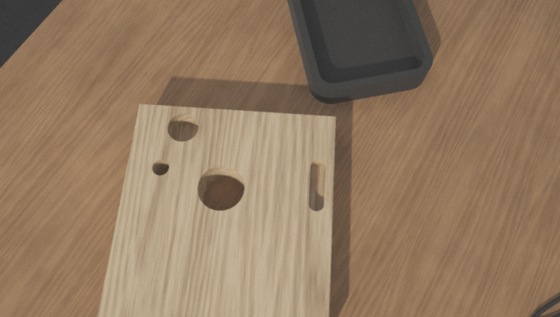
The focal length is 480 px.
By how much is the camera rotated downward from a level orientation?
69 deg

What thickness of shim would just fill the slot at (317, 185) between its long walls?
0.01 meters

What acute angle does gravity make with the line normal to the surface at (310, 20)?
0 deg

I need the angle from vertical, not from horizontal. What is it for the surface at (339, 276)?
90 deg

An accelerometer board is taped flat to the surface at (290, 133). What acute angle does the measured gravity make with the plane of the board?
90 deg

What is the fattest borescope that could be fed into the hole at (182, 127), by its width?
0.02 meters

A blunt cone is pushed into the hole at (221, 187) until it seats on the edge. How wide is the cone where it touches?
0.03 meters

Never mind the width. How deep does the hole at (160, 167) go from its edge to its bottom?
0.02 meters

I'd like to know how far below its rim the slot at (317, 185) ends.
0.01 meters

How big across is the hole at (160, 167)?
0.01 meters

